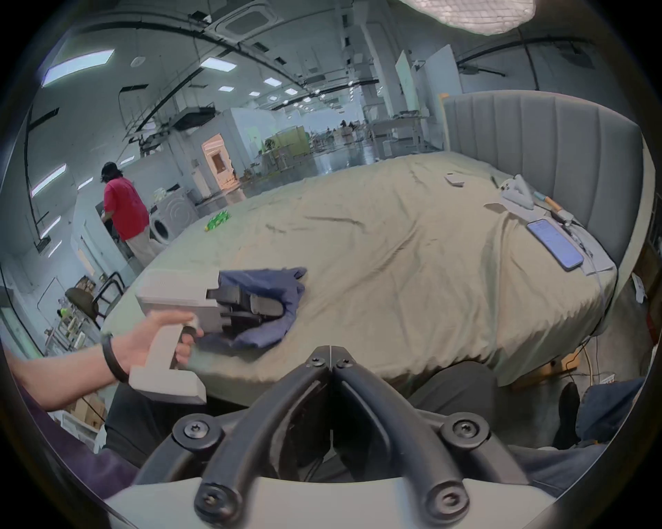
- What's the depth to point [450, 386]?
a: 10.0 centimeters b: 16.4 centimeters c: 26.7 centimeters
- b
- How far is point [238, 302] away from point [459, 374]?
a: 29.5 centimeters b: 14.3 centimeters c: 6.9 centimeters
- a
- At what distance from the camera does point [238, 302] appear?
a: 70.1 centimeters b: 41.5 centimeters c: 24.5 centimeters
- c
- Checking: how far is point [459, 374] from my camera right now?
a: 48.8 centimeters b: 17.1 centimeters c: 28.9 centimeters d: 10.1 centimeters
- b
